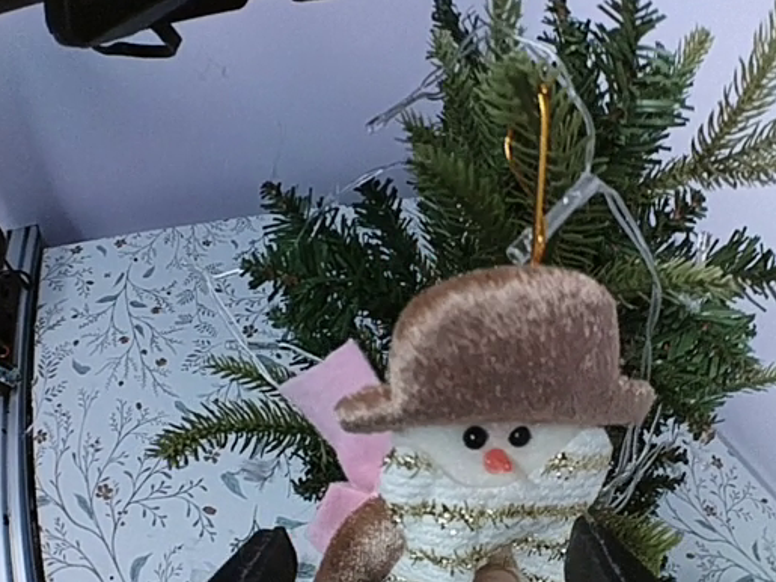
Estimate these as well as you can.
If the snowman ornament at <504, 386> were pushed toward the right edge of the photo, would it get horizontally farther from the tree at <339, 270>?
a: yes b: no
a: yes

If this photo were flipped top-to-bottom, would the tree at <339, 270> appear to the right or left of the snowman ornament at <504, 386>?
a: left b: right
a: left

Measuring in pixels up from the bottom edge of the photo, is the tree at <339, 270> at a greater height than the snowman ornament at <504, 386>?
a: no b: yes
b: yes

